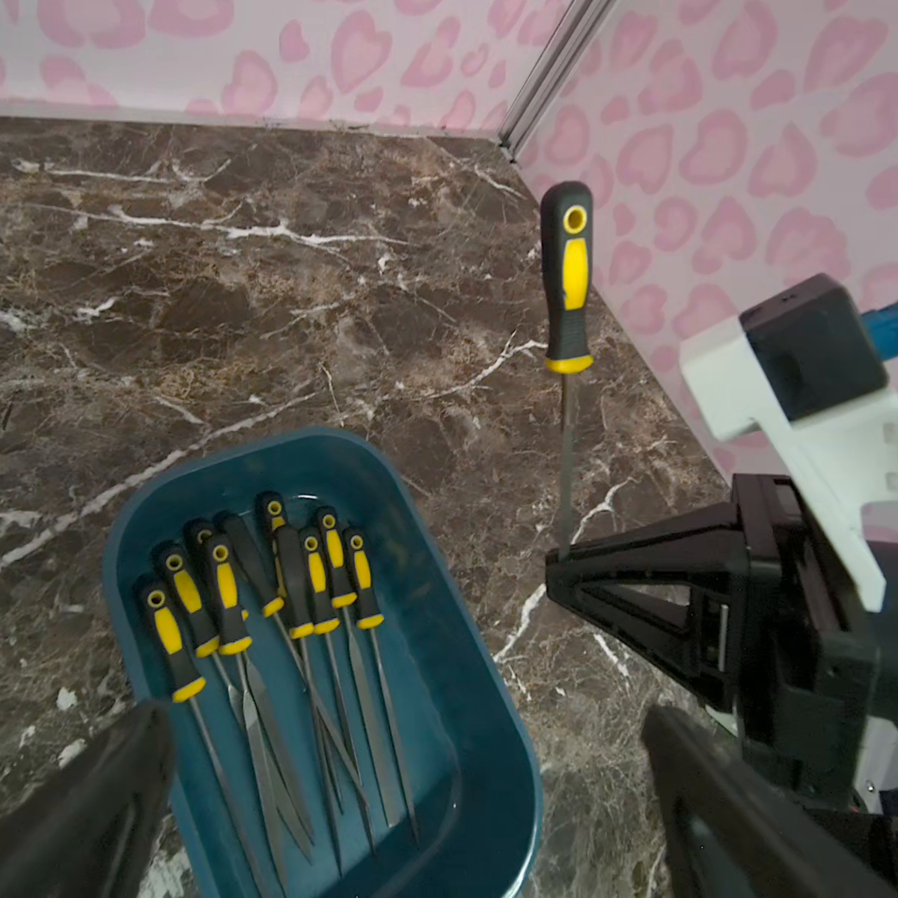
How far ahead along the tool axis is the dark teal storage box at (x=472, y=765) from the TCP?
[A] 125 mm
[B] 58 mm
[A] 125 mm
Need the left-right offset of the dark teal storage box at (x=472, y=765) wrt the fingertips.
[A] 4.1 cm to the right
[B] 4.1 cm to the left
[A] 4.1 cm to the right
